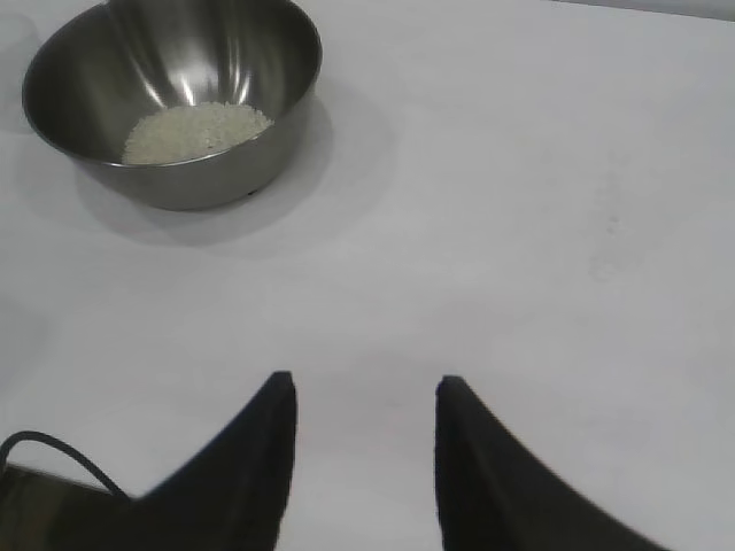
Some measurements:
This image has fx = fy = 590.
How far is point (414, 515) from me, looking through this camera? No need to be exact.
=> Estimated at 30 centimeters.
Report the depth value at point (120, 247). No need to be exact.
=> The depth is 40 centimeters.
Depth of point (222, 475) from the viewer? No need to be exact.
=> I'd estimate 8 centimeters.
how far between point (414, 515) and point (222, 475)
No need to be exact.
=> About 24 centimeters, straight-line.
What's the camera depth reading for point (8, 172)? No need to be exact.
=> That's 45 centimeters.
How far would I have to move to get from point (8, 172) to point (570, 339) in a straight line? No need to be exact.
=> My estimate is 42 centimeters.
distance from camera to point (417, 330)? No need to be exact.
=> 36 centimeters or so.
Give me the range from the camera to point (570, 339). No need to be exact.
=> Depth: 35 centimeters.
